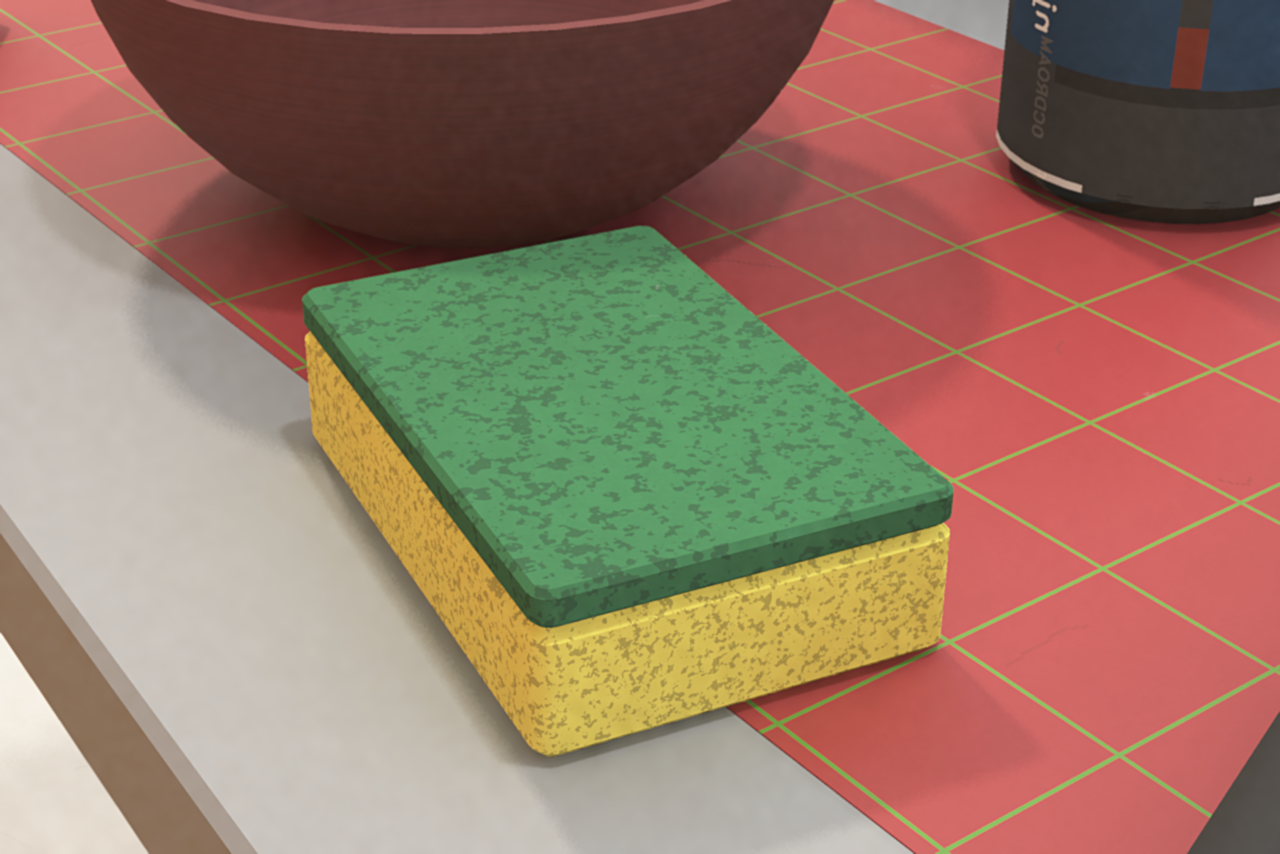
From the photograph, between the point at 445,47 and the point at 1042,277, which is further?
the point at 1042,277

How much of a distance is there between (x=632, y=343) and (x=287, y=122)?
0.088 metres

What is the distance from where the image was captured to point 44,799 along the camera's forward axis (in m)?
1.359

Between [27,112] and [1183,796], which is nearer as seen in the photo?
[1183,796]

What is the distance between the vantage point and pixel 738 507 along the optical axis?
28.6 cm

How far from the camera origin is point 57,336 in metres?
0.390

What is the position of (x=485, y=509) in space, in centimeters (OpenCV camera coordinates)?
(-2.1, 1.1, 28.6)

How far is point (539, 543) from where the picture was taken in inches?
10.96

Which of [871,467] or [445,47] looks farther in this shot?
[445,47]

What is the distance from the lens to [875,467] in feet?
0.971

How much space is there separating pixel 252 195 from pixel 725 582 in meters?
0.200

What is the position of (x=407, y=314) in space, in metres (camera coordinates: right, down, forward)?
(-0.037, -0.018, 0.336)

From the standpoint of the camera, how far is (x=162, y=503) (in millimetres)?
339

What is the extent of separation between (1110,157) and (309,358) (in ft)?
0.573

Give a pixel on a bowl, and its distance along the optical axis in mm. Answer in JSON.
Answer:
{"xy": [464, 102], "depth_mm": 365}

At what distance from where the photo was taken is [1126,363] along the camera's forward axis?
383 mm

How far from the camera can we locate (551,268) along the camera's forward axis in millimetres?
351

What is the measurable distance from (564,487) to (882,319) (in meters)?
0.123
